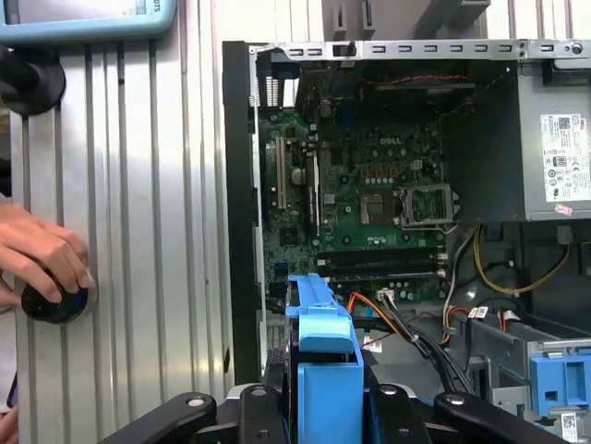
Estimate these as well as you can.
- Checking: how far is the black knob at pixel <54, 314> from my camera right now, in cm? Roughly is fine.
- 40 centimetres
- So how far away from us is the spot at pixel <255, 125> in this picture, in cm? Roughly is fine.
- 30 centimetres
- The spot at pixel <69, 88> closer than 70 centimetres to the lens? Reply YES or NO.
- YES
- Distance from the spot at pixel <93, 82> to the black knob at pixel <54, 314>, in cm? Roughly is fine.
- 29 centimetres
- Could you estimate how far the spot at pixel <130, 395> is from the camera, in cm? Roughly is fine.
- 45 centimetres
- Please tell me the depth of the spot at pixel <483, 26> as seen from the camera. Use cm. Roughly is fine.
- 49 centimetres
